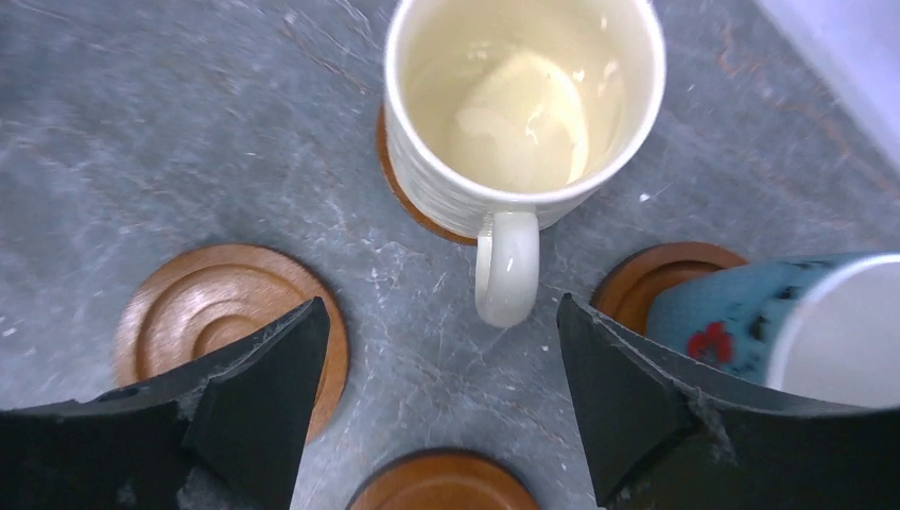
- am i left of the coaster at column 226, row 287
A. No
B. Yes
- A. No
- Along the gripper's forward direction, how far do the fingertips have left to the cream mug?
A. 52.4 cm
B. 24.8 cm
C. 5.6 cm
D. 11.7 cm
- D. 11.7 cm
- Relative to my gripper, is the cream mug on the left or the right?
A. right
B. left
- A. right
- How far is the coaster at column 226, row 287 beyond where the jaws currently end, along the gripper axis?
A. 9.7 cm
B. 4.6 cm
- B. 4.6 cm
